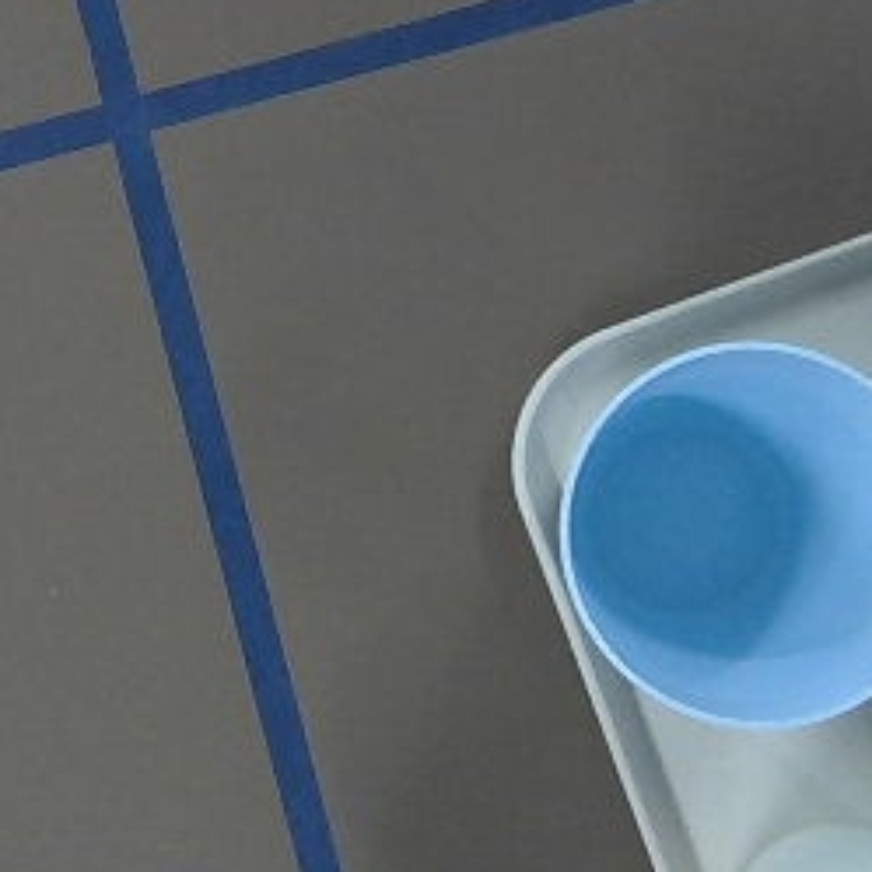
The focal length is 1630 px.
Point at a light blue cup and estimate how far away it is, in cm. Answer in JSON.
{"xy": [758, 502], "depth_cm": 40.2}
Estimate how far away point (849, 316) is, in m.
0.409
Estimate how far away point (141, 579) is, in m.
0.410
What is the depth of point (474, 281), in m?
0.413
